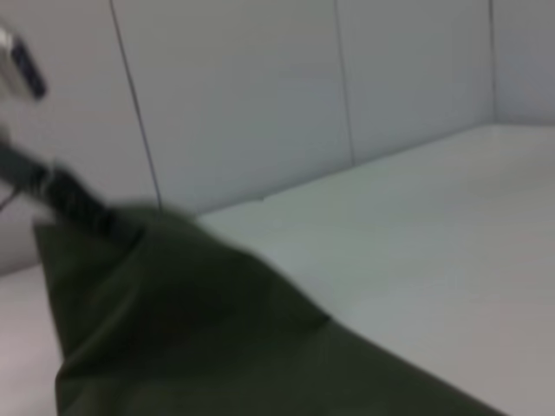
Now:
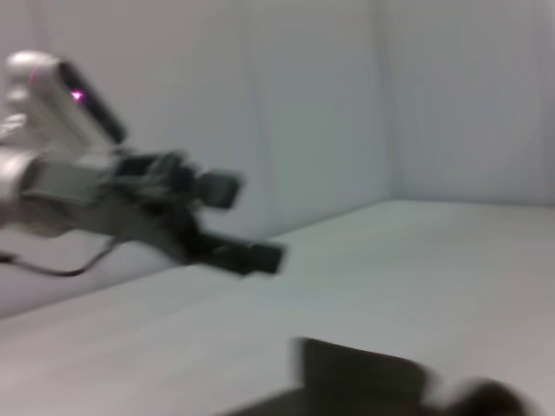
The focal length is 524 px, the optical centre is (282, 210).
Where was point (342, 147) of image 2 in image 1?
[437, 62]
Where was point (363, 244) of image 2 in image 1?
[463, 177]
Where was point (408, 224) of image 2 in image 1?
[517, 151]
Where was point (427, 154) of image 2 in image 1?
[541, 68]
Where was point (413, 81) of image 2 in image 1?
out of view
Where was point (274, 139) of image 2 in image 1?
[359, 54]
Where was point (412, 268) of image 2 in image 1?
[527, 206]
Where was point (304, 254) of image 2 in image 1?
[393, 188]
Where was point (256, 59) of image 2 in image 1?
out of view
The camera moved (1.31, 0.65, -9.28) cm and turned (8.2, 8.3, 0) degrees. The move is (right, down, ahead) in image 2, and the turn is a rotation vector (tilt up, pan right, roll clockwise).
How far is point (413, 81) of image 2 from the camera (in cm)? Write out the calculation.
Same point in image 1: out of view, so can't triangulate
Depth: about 120.2 cm
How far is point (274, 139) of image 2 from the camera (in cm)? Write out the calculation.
Same point in image 1: (359, 54)
Lens distortion: small
With the camera's turn undone = (359, 54) rotated by (-8.2, -8.3, 0) degrees = (281, 134)
Parallax in x = 281 - 274 = 7 px, too small to triangulate
Depth: about 109.9 cm
